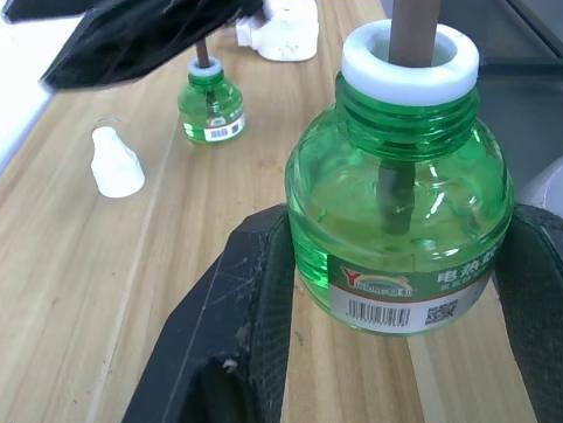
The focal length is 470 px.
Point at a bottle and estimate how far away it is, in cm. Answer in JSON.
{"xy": [400, 188], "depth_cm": 7.5}
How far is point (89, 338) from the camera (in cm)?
20.5
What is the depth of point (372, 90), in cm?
6.8
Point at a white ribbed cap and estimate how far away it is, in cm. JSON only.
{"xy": [437, 84], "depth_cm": 6.6}
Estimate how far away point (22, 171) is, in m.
0.284
